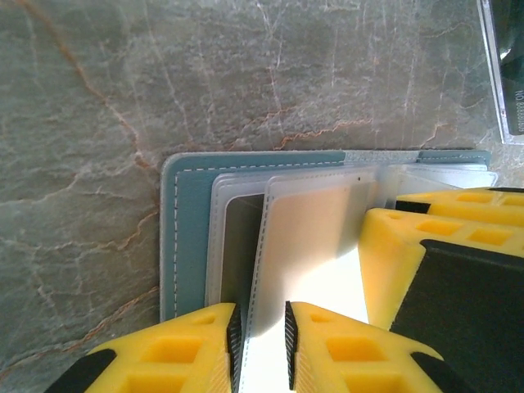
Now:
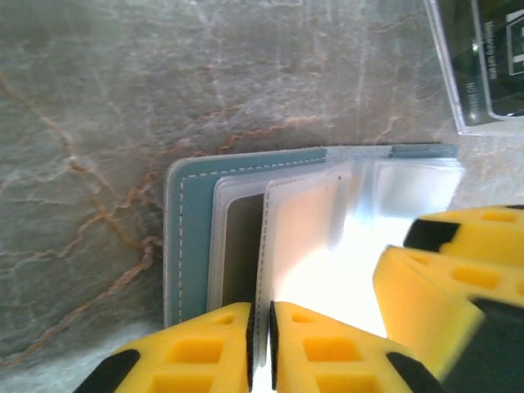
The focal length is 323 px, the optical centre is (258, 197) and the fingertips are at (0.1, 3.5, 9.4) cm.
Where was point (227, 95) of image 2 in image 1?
[283, 97]
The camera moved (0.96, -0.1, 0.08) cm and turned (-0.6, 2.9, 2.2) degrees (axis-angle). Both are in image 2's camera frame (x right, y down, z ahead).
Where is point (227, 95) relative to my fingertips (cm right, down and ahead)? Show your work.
Same point in image 1: (283, 97)
Lens distortion: small
Without the rotation = (283, 97) rotated by (0.6, -2.9, -2.2) degrees = (263, 93)
Disparity in x = 263 - 227 = 36 px
Pixels from centre = 263 - 258 = 5 px
Depth = (focal length * move right - pixels from centre * move ahead) / disparity = (323 * 0.96 - 5 * 0.08) / 36 = (310.08 - 0.4) / 36 = 309.68 / 36 = 8.6 cm
Right of the camera = (x - centre x) * depth / focal length = (227 - 258) * 8.6 / 323 = -0.8 cm
Down from the camera = (y - centre y) * depth / focal length = (95 - 197) * 8.6 / 323 = -2.7 cm
From the fingertips = (right, down, depth) - fingertips = (-0.8, -2.7, 8.6) - (0.1, 3.5, 9.4) = (-0.9, -6.2, -0.8) cm
Between the fingers? no
